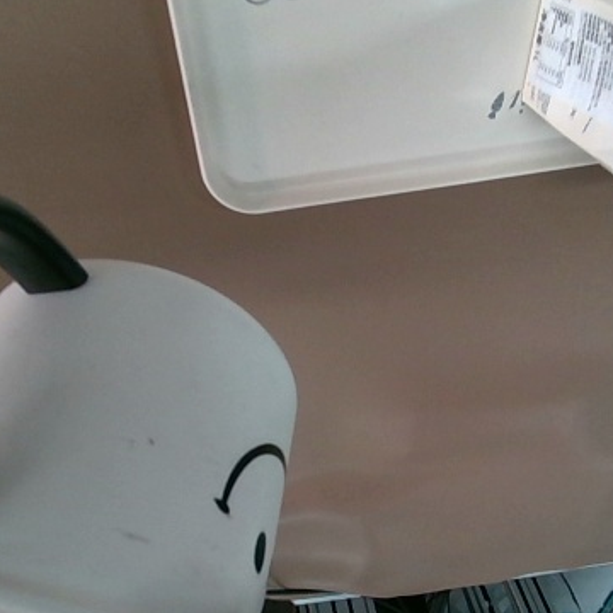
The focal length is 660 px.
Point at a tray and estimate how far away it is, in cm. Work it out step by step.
Position in the image: (339, 84)
Edge pixels: (187, 96), (528, 47)
Apparent size = sqrt((528 - 187)^2 + (96 - 47)^2) = 345 px
True size ≈ 20.9 cm
Depth = focal length * true size / apparent size = 660 * 20.9 / 345 = 40.0 cm
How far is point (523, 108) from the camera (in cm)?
42.5
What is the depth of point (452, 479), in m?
0.686
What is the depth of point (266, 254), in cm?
47.2
